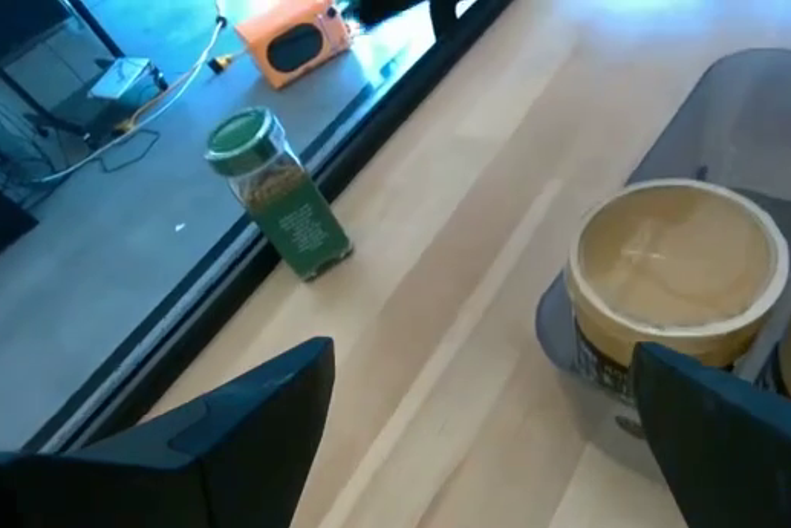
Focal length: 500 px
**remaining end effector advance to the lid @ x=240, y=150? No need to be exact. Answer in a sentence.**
The gripper's remaining advance to be level with the lid @ x=240, y=150 is 6 inches.

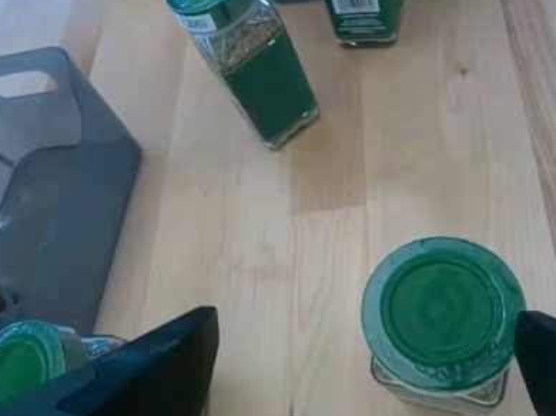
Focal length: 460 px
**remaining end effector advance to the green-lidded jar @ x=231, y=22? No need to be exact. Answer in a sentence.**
The gripper's remaining advance to be level with the green-lidded jar @ x=231, y=22 is 6 inches.

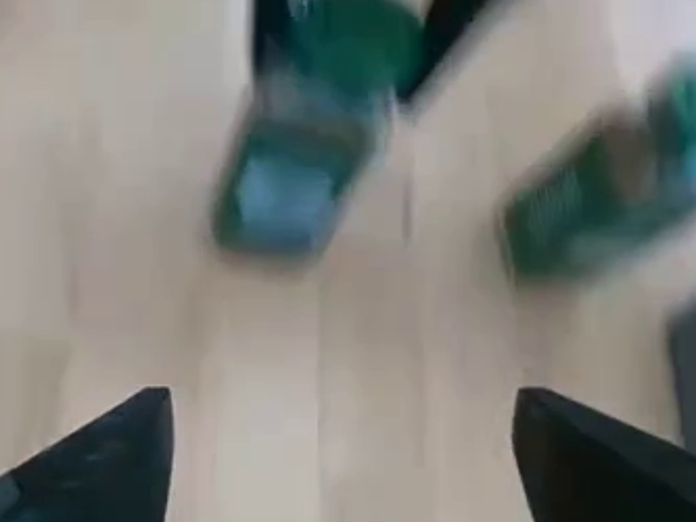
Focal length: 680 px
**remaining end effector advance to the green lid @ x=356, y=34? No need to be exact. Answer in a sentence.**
The gripper's remaining advance to be level with the green lid @ x=356, y=34 is 4 inches.

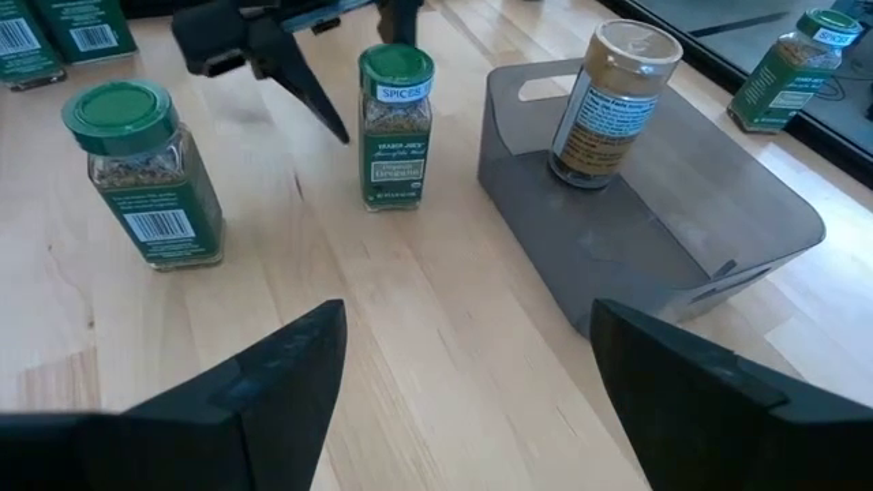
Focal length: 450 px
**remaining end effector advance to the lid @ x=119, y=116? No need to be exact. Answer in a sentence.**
The gripper's remaining advance to be level with the lid @ x=119, y=116 is 5 inches.

